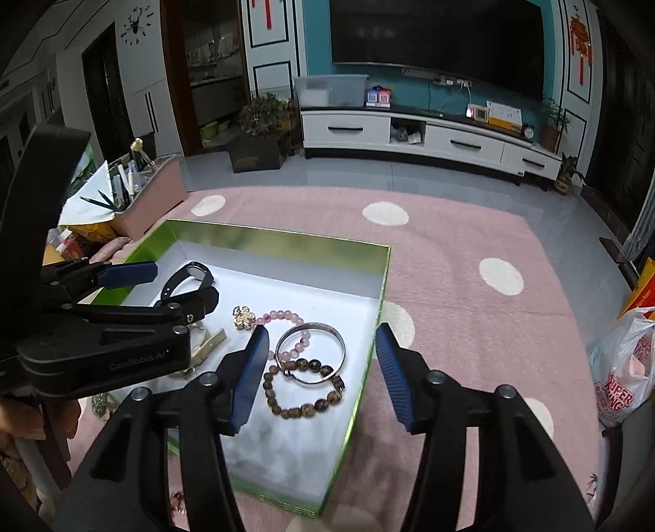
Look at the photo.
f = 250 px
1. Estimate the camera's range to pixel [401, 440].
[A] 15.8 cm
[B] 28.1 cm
[A]
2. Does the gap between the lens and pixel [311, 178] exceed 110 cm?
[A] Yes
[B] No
[A]
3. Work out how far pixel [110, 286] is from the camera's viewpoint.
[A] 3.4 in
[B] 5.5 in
[B]
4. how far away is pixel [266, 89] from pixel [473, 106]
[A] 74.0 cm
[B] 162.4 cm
[B]
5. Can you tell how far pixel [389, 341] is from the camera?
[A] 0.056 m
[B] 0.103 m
[B]
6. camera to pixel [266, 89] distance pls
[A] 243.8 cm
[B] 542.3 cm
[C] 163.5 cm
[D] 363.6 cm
[C]
